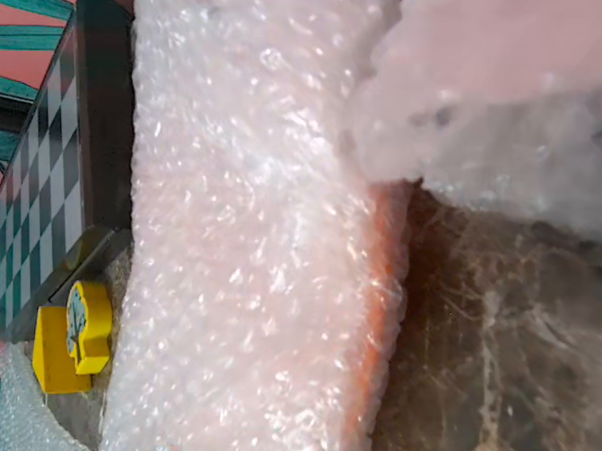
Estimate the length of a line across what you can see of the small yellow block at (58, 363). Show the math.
True span ≈ 5.6 cm
Opposite edges: (38, 312), (70, 393)
Span in the image = √((70 - 38)² + (393 - 312)²) = 87 px
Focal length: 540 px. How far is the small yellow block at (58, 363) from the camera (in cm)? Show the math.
Distance from the camera = focal length × true span / span in the image = 540 × 5.6 / 87 = 34.8 cm
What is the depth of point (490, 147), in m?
0.097
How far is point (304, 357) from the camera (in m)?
0.136
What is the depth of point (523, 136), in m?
0.092
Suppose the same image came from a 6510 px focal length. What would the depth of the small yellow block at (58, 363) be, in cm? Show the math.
Distance from the camera = focal length × true span / span in the image = 6510 × 5.6 / 87 = 419.0 cm
